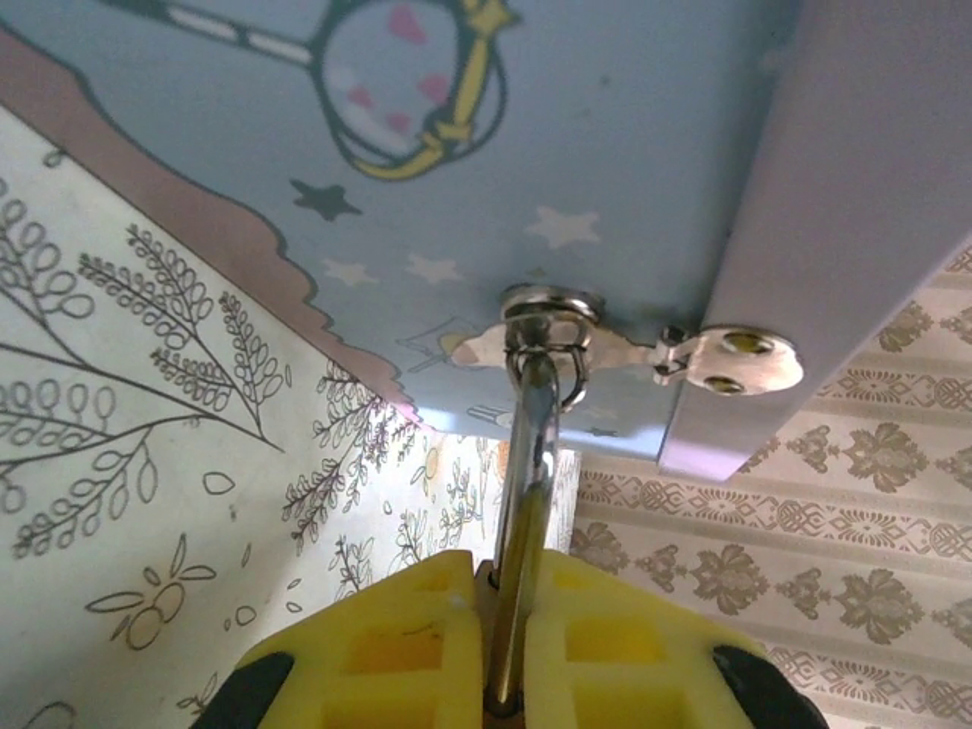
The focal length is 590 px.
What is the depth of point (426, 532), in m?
0.17
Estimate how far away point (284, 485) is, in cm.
9.6
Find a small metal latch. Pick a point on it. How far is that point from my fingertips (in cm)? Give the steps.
Where the fingertips would meet: at (502, 581), depth ~ 9.4 cm
Small metal latch: at (726, 360), depth ~ 6.7 cm
Forward = object depth - fingertip depth = 6.7 - 9.4 = -2.7 cm
Right of the fingertips ~ 2.5 cm
Down from the fingertips ~ -3.5 cm
Straight-line distance = sqrt(forward**2 + right**2 + down**2) = sqrt((-2.7)**2 + 2.5**2 + (-3.5)**2) = 5.1 cm
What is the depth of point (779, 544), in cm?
58.5
